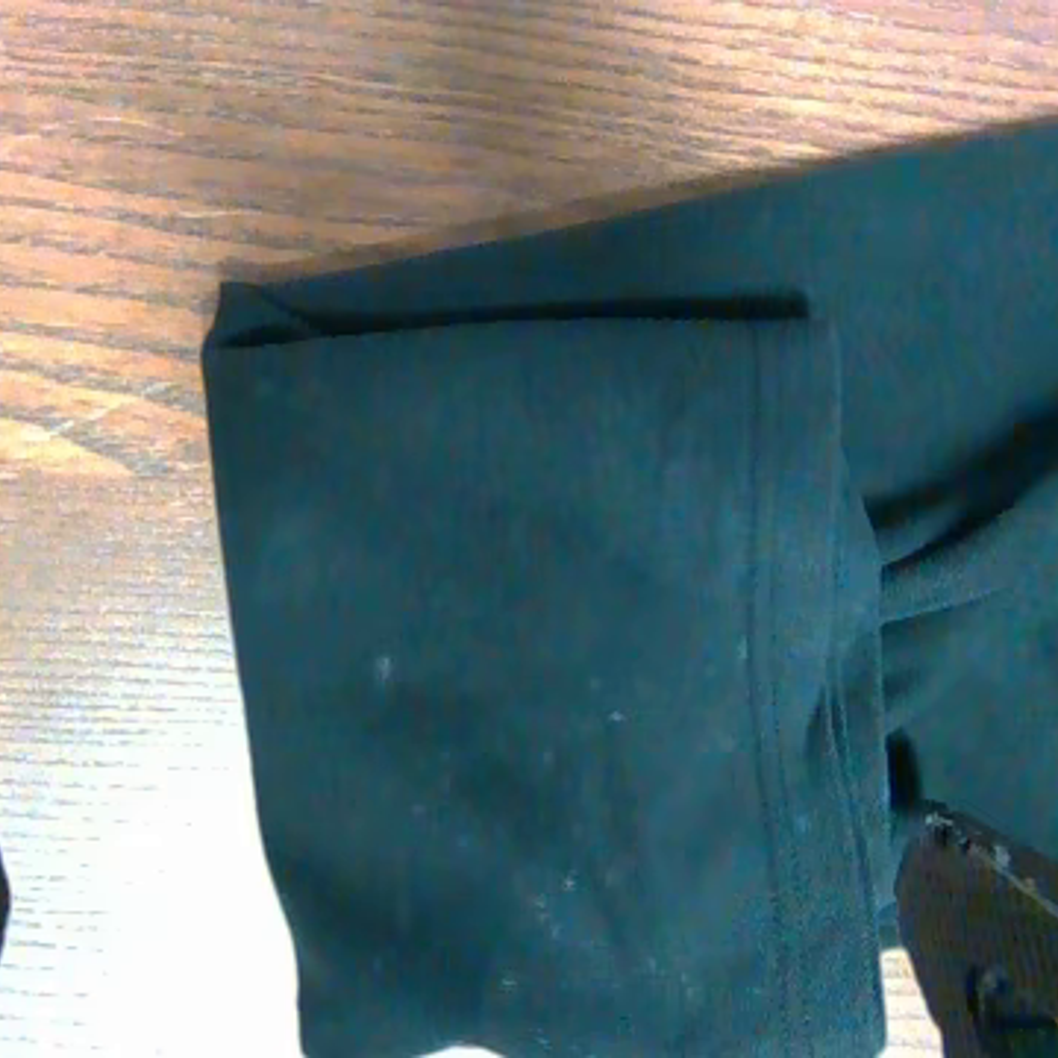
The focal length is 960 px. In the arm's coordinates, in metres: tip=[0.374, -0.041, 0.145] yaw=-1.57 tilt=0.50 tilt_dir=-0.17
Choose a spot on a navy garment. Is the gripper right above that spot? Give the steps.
Navy garment: at (818, 474)
Spot straight below the gripper: (398, 688)
Offset right in the picture ≈ 0.105 m
Offset up in the picture ≈ 0.054 m
Picture right, in the arm's axes = (cos(yaw), sin(yaw)) = (cos(-1.57), sin(-1.57)) = (0.001, -1.000)
Picture up, in the arm's axes = (-sin(yaw), cos(yaw)) = (1.000, 0.001)
Move = offset right · picture right + offset up · picture up = 0.105 · (0.001, -1.000) + 0.054 · (1.000, 0.001) = (0.054, -0.105) m
Target = tip + move = (0.374, -0.041) + (0.054, -0.105) = (0.428, -0.146) m
Length of the move = √(0.054² + (-0.105)²) = 0.118 m
Lined up (within 0.02 m)? 0.118 ≥ 0.02, so no
